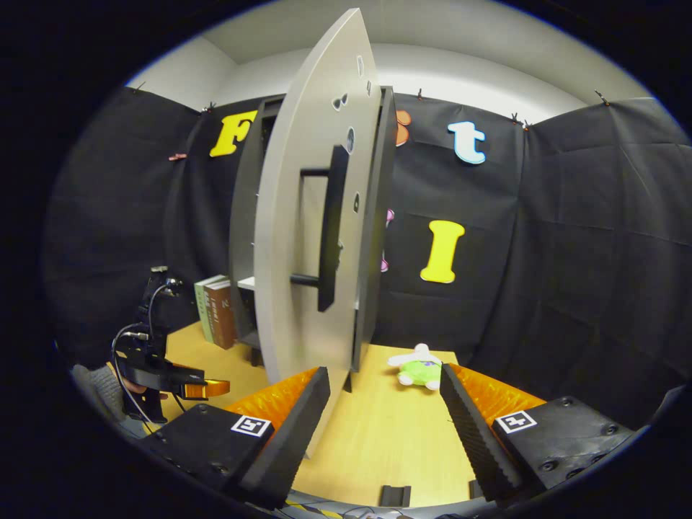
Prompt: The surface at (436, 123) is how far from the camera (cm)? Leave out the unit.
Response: 83.1

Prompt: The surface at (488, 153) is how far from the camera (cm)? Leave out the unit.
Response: 81.4

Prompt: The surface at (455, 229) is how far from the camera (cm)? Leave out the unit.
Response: 89.6

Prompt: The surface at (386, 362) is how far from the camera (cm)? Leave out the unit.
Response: 73.4

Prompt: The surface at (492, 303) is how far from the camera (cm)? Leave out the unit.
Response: 93.3

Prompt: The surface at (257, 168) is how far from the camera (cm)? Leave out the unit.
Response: 58.2

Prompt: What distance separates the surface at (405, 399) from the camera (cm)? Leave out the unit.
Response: 53.7

